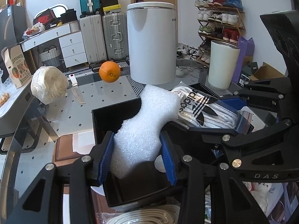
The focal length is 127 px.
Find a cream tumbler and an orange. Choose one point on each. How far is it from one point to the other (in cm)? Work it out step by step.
Cream tumbler: pixel (222, 65), depth ≈ 25.7 cm
Orange: pixel (109, 72), depth ≈ 33.8 cm
Gap in the image plane ≈ 29.1 cm
Depth gap = 33.8 - 25.7 = 8.1 cm
Total distance = sqrt(gap in the image plane^2 + depth gap^2) = sqrt(29.1^2 + 8.1^2) = 30.2 cm
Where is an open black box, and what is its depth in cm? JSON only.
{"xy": [115, 116], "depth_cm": 16.3}
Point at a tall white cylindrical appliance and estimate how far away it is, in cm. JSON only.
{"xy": [151, 42], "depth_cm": 28.6}
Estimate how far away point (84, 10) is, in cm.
127.3
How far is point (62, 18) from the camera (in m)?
1.250
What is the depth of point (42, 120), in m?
0.253
